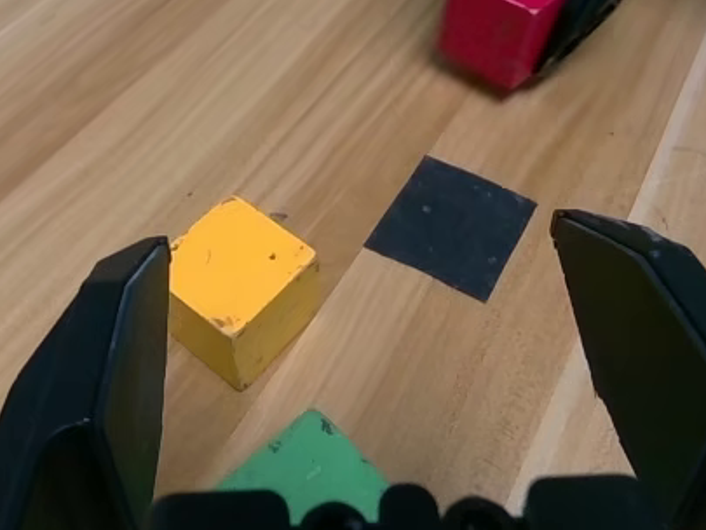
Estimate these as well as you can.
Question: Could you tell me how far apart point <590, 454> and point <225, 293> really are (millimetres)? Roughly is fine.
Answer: 123 mm

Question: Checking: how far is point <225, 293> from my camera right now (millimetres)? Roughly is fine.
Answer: 204 mm

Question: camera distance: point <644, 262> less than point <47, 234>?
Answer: yes

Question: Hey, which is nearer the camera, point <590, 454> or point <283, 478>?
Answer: point <283, 478>

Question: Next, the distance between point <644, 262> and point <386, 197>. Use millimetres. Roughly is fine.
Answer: 183 mm

